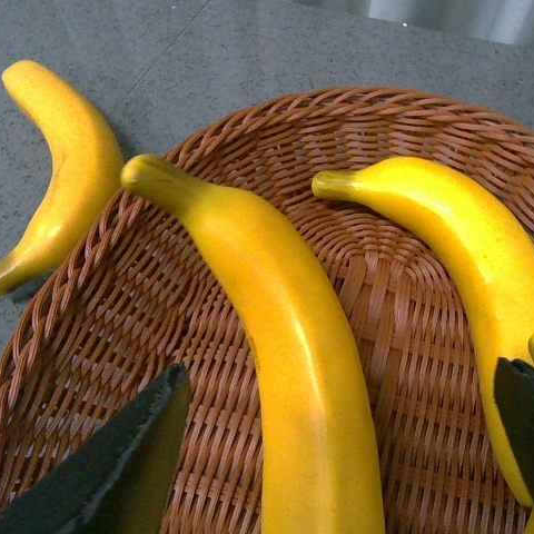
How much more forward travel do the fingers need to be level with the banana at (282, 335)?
49 millimetres
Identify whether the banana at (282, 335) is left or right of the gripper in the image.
left
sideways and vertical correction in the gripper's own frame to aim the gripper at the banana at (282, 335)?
12 millimetres to the left; 28 millimetres down
